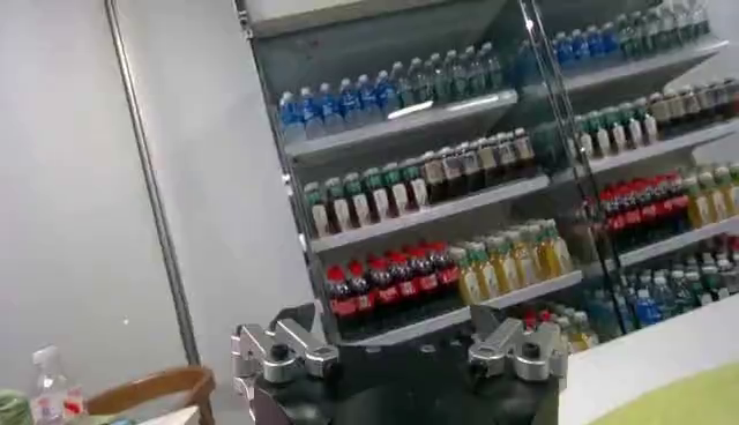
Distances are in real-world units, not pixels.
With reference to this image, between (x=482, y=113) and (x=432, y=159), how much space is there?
29.7 cm

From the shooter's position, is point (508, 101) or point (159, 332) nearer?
point (508, 101)

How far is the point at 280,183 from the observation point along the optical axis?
71.26 inches

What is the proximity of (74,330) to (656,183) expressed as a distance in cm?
253.3

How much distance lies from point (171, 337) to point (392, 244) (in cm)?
108.6

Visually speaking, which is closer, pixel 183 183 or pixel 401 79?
pixel 401 79

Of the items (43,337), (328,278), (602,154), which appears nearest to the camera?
(328,278)

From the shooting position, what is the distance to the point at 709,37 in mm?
1596

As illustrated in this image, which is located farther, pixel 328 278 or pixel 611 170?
pixel 611 170

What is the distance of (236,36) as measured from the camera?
1.872m

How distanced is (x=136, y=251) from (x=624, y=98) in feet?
7.828

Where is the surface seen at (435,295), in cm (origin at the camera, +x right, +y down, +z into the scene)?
(22.5, 26.9, 131.9)

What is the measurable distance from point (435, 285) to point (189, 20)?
173.0 cm

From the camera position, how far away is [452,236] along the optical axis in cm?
167.7

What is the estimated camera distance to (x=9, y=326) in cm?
165.7

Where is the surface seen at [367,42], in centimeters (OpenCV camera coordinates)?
(-1.1, -65.2, 141.6)

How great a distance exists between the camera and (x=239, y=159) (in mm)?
1809

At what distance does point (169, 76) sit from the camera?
71.66 inches

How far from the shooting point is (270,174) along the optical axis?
181.1 centimetres

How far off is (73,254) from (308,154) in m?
1.248

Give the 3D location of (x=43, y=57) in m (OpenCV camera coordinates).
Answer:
(-1.541, -0.753, 1.782)

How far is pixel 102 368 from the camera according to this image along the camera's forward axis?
1677 millimetres

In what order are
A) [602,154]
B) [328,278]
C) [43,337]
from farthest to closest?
[43,337] > [602,154] > [328,278]
